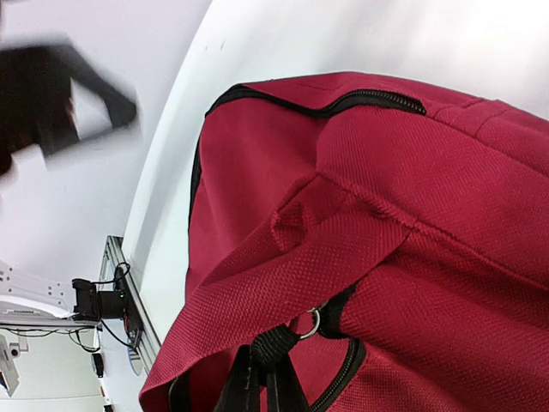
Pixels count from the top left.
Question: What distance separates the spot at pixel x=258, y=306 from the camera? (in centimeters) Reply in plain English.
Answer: Its depth is about 8.1 cm.

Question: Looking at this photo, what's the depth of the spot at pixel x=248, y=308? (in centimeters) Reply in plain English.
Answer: I'd estimate 8.1 cm.

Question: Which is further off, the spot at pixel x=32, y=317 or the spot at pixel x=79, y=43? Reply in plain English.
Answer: The spot at pixel x=32, y=317 is more distant.

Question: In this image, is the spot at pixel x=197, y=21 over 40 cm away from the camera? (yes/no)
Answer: yes

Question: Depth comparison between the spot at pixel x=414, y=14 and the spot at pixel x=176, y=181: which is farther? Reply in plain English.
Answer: the spot at pixel x=176, y=181

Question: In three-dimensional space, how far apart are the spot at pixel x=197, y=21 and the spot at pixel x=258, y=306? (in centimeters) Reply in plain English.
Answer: Straight line: 66.1 cm.

